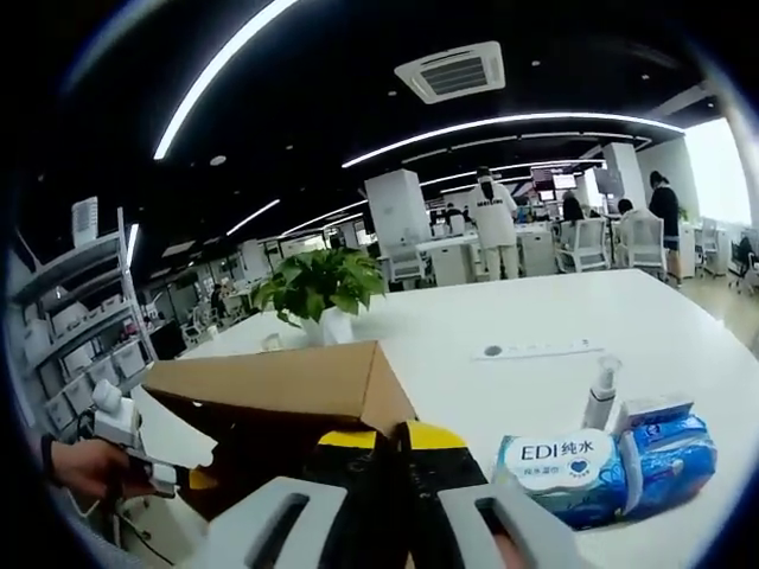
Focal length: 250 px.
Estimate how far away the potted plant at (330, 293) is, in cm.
67.3
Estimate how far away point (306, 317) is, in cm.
65.8
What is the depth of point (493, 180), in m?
2.380
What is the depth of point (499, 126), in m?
3.537
